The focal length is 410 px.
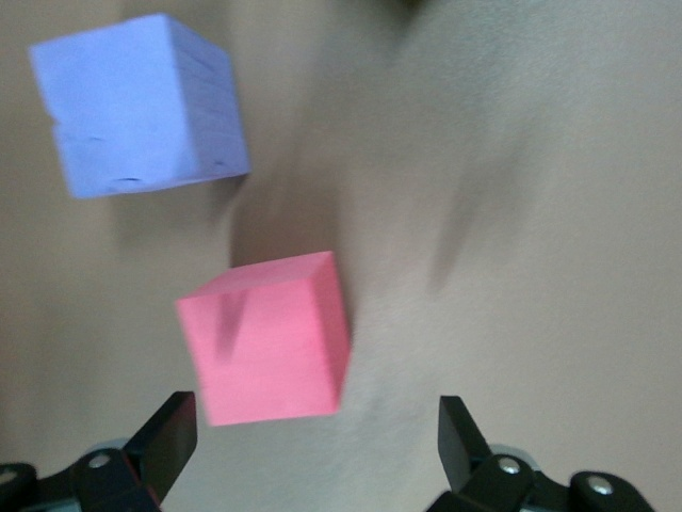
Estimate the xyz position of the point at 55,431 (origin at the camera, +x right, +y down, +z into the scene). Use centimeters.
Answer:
(-19.0, 11.3, 27.0)

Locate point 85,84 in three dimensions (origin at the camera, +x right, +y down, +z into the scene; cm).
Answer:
(-10.3, -7.0, 16.2)

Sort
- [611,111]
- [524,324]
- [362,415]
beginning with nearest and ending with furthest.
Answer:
[611,111] < [524,324] < [362,415]

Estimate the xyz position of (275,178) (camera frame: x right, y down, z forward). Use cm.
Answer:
(-3.6, -4.3, 21.7)

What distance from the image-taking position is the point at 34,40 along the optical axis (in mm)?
220

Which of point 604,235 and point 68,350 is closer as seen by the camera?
point 604,235

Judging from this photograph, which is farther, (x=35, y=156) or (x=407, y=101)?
(x=35, y=156)

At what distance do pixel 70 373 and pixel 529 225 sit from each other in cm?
28.5

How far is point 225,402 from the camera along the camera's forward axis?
18.1 cm

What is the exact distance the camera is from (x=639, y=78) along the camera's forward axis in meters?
0.19

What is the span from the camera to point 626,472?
22.5 centimetres

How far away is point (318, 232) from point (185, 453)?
0.395ft

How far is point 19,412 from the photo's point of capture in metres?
0.27

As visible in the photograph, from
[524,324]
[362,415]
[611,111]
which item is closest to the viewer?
[611,111]

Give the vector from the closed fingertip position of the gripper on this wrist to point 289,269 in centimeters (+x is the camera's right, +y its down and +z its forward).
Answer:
(-1.5, -5.8, 2.8)

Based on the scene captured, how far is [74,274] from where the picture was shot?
9.62 inches

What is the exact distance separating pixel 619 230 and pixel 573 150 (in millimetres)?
46

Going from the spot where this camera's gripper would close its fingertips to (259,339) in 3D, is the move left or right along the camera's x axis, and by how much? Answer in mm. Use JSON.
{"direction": "left", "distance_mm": 25}

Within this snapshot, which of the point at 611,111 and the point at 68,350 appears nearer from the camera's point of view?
the point at 611,111

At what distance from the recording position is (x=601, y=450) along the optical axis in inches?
8.82

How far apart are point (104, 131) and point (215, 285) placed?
7.7 cm

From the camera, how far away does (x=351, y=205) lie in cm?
21.5

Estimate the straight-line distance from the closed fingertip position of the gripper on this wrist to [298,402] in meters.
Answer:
0.01

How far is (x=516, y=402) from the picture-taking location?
225 millimetres

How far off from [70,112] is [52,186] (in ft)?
0.30

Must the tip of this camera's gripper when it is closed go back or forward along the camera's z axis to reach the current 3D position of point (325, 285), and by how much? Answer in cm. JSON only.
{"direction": "forward", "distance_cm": 2.8}

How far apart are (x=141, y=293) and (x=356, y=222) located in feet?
0.44
